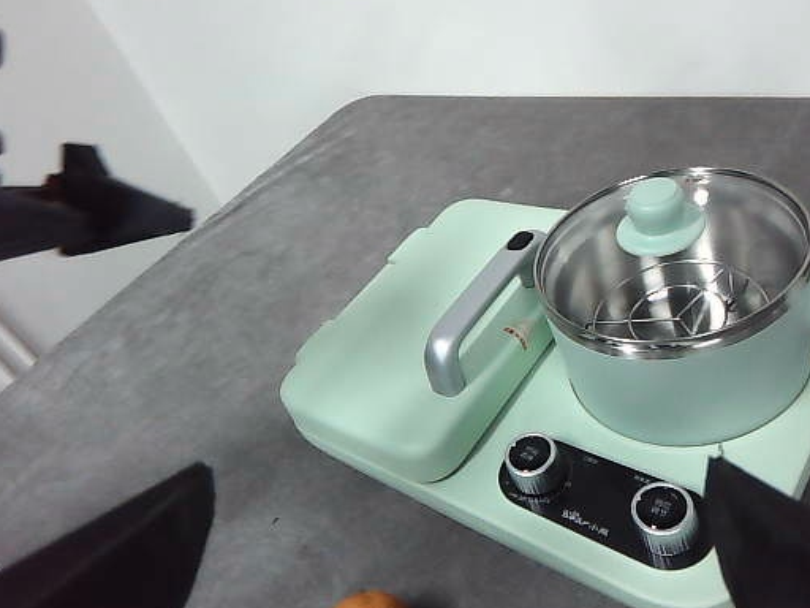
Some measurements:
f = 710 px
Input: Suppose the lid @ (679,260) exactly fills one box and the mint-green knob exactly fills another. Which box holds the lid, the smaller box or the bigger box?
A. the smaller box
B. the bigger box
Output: B.
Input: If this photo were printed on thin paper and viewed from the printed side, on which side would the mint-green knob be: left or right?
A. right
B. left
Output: A.
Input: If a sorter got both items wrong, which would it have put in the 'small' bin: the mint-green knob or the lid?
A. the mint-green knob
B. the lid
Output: B.
